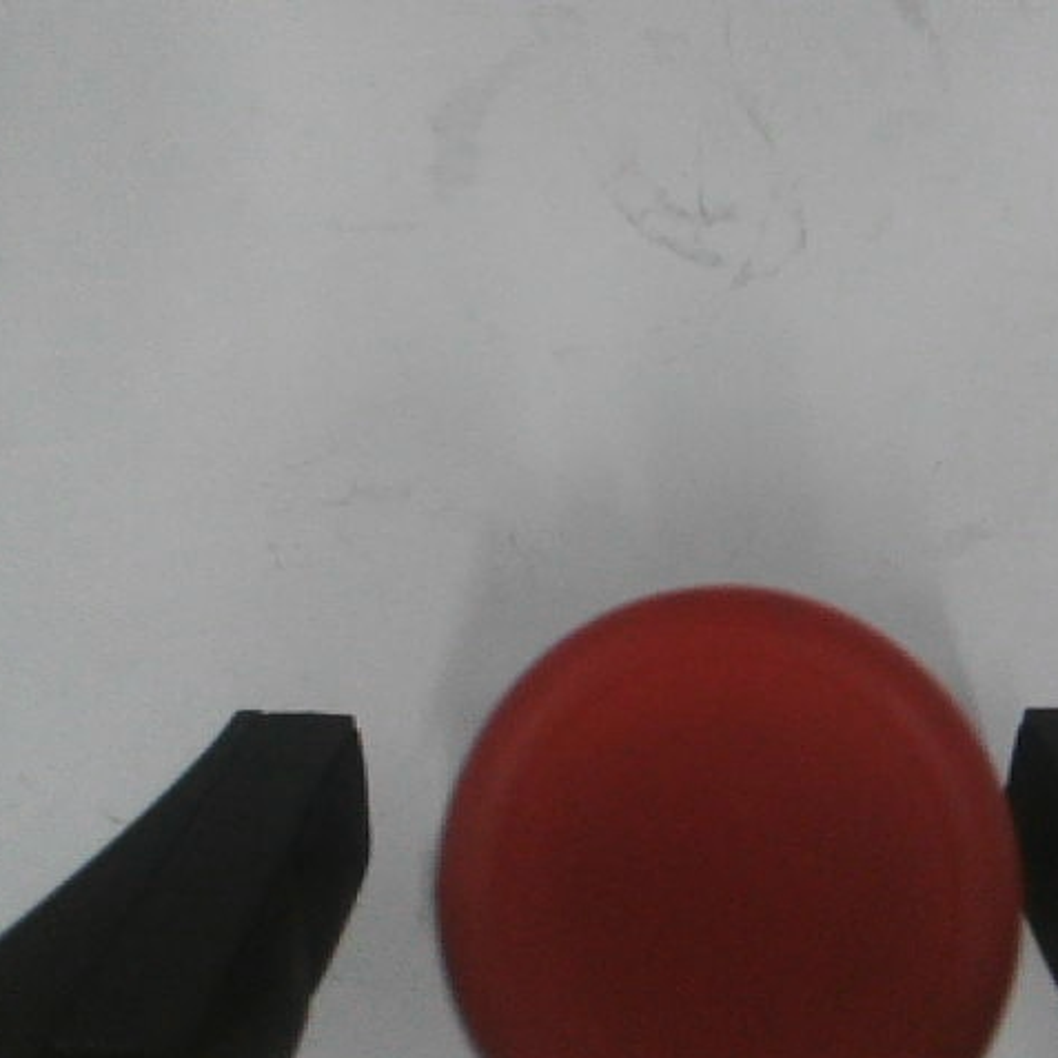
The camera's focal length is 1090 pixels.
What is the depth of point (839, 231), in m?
0.17
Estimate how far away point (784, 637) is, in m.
0.10
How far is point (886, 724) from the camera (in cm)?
10.0
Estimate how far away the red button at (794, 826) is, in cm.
9.7
